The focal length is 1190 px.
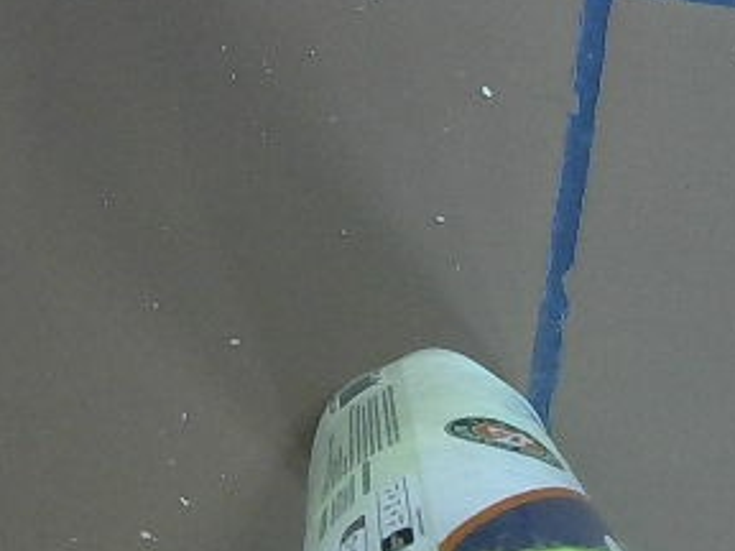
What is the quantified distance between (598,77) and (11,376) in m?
0.215

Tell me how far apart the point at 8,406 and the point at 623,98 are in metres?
0.226

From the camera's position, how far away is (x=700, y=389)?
15.91 inches

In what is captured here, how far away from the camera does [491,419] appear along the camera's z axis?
0.983ft

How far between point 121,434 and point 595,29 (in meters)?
0.206

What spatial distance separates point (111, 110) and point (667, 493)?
227mm

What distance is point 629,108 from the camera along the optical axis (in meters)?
0.391

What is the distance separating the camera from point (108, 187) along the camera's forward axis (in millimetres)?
390

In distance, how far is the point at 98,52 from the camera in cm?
38.5

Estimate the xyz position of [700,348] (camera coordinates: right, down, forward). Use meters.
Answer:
(0.114, 0.025, 0.402)

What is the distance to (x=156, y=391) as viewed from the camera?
0.399 metres

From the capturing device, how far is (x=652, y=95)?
0.391 m

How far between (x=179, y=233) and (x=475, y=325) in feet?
0.335

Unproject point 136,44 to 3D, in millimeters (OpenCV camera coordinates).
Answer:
(-74, -74, 385)

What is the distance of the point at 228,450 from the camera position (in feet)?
1.321

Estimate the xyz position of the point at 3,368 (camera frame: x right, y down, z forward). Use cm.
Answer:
(-11.7, 3.0, 39.7)

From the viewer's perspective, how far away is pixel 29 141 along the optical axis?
0.388m

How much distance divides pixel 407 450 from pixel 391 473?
0.013 m
